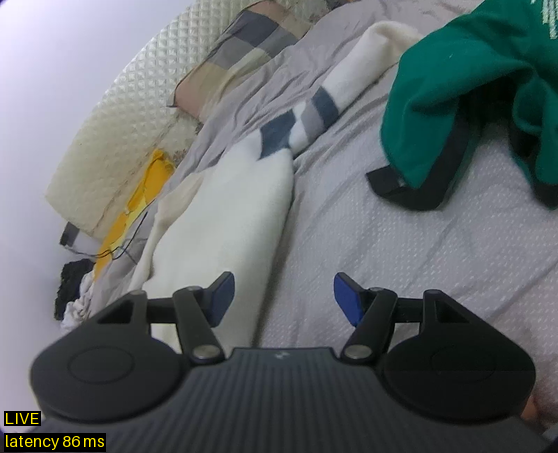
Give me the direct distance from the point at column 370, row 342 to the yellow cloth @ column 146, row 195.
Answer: 0.987 metres
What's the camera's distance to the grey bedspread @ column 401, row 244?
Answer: 0.211 metres
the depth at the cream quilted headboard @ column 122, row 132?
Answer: 0.972 metres
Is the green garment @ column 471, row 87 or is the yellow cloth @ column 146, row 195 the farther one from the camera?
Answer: the yellow cloth
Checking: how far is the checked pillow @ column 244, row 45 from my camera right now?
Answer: 0.909 metres
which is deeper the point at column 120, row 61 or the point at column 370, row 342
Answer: the point at column 120, row 61
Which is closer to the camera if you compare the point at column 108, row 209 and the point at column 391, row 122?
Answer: the point at column 391, row 122
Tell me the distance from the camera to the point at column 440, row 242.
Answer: 0.185 metres
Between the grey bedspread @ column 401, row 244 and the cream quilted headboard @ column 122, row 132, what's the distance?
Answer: 1.211 metres
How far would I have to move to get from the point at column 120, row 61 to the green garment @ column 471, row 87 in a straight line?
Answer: 1.338 metres
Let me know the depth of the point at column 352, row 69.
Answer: 0.386 metres
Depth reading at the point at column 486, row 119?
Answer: 0.196 metres
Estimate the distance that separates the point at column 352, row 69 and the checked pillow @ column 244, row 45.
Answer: 0.757 metres
